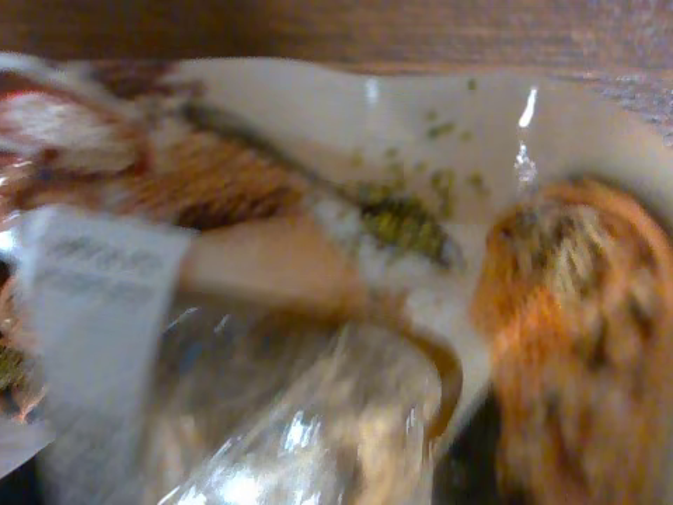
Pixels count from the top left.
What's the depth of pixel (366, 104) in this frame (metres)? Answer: 0.082
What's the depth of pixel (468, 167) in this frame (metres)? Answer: 0.086
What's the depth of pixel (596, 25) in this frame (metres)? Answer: 0.080
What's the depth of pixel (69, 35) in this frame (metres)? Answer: 0.079
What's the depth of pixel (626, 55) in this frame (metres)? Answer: 0.082
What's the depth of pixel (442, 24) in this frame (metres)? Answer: 0.080
